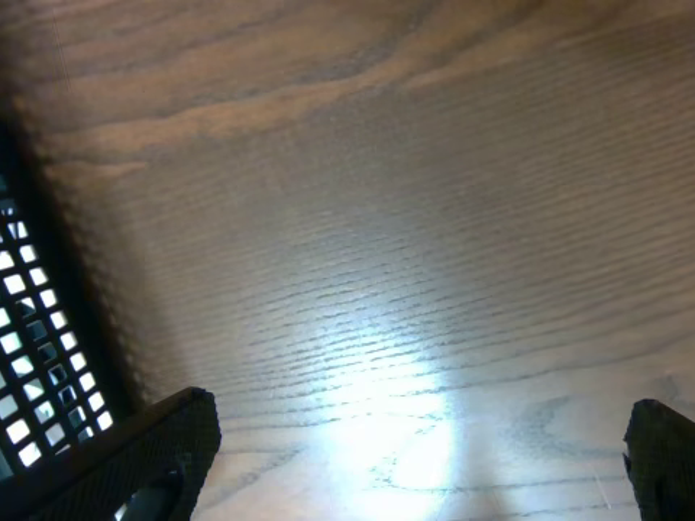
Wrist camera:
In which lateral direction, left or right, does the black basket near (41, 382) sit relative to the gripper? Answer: left
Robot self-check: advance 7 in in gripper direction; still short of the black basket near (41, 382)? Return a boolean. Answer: false
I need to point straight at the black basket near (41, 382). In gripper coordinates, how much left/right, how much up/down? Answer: left: 7.1 in, down: 3.0 in
